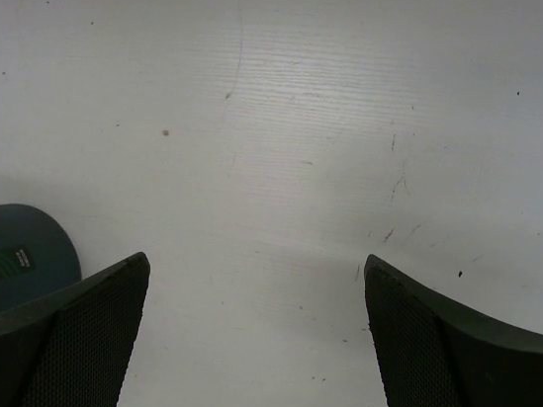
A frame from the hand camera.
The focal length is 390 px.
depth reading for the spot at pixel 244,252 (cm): 38.3
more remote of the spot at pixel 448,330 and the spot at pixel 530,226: spot at pixel 530,226
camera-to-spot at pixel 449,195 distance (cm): 32.8
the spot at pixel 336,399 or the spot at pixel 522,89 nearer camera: spot at pixel 522,89
